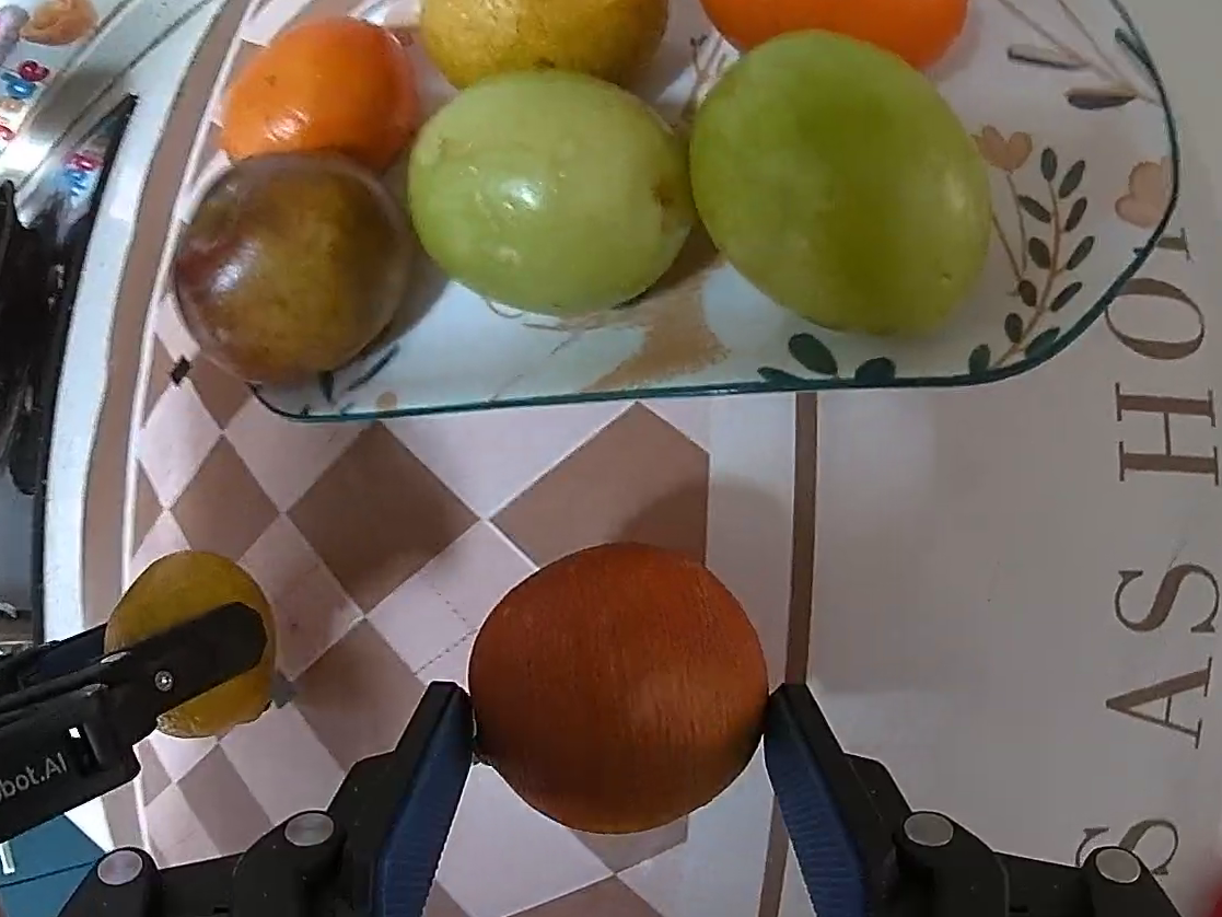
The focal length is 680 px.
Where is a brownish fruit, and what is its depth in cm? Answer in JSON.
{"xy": [617, 677], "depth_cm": 9.3}
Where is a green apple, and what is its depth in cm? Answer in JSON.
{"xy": [841, 183], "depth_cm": 9.3}
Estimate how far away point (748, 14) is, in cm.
11.2
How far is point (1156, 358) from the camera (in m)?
0.116
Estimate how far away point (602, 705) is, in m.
0.093
